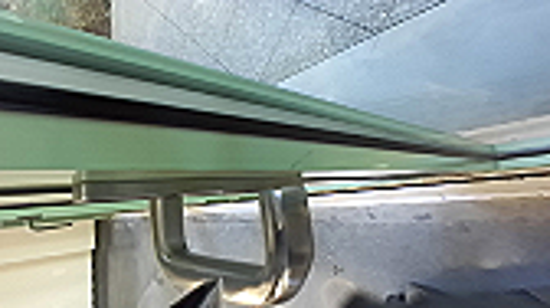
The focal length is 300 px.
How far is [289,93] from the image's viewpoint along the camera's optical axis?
21.5cm

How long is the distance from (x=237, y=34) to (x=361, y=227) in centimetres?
97.3

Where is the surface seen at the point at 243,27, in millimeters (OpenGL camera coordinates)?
(-124, 519, -1213)

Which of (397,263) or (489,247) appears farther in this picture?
(397,263)

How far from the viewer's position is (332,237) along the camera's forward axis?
137.1 centimetres

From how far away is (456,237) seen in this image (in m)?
1.000

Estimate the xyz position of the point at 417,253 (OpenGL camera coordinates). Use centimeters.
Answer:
(53.1, -37.1, -109.3)

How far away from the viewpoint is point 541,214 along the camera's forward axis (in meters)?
0.843

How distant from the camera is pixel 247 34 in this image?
1.203 m

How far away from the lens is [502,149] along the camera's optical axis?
2.437 ft

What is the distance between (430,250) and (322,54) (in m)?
0.804

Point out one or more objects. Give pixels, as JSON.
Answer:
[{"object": "metal door handle", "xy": [286, 237]}]

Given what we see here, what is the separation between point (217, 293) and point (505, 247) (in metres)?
1.084

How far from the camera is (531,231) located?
0.857 metres

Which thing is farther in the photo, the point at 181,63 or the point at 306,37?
the point at 306,37

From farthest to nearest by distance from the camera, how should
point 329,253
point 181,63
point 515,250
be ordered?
point 329,253 > point 515,250 > point 181,63

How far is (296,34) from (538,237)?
989 millimetres

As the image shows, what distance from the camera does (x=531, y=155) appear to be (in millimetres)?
707
